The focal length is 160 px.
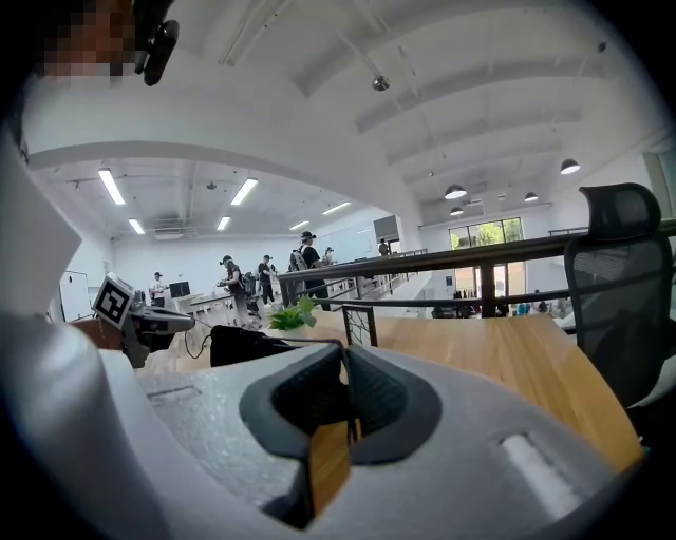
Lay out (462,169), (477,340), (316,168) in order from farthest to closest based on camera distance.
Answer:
(462,169) → (316,168) → (477,340)

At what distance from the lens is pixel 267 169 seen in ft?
4.94

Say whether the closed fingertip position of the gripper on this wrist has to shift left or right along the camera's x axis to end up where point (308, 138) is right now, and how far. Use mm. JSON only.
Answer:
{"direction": "left", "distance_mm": 429}

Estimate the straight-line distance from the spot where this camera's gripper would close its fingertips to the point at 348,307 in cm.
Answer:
39.6

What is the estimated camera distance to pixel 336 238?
5365mm

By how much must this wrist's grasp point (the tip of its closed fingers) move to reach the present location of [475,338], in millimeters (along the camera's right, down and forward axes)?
(410, 169, 265)

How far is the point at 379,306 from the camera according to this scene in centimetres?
87.6

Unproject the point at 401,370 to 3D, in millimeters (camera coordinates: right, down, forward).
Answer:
(29, 51, 65)

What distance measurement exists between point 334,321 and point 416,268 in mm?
476

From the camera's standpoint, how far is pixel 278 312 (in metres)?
0.51

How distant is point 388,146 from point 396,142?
21.1cm

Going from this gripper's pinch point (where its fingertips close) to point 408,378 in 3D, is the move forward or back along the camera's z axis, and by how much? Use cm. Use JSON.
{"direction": "back", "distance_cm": 4.7}

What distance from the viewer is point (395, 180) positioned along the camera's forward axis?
158.73 inches

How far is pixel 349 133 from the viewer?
8.070 ft

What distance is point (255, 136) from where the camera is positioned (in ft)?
4.03

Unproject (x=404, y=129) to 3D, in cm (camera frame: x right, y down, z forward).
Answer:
(129.3, -282.1, 260.4)

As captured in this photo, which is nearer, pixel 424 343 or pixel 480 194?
pixel 424 343

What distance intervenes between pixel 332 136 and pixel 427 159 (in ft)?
8.82

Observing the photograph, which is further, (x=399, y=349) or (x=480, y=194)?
(x=480, y=194)

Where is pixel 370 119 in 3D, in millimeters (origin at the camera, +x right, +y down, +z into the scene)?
(565, -2889, 2505)

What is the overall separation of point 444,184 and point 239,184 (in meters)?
5.70

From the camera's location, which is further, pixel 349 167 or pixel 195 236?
pixel 195 236

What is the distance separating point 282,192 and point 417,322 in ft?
15.11

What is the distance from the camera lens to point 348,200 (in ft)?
15.66

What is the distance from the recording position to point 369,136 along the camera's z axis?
112.26 inches

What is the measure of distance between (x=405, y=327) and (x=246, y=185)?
11.414ft

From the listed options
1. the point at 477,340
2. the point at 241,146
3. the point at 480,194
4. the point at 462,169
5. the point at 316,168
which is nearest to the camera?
the point at 477,340
